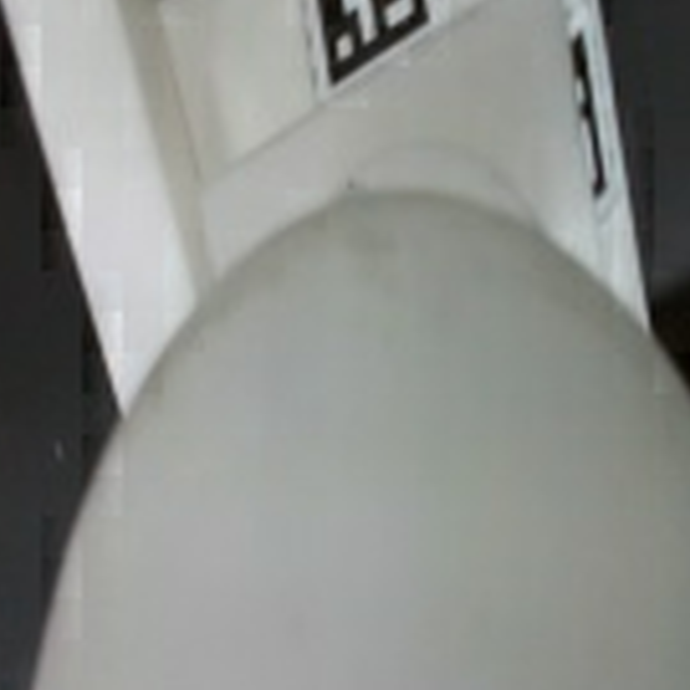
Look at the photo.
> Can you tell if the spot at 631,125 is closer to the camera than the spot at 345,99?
no
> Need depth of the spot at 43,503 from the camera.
20.4 centimetres
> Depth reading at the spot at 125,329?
16.0 centimetres
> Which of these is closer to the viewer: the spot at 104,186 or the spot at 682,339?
the spot at 104,186
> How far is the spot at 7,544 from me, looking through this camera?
20.6 centimetres
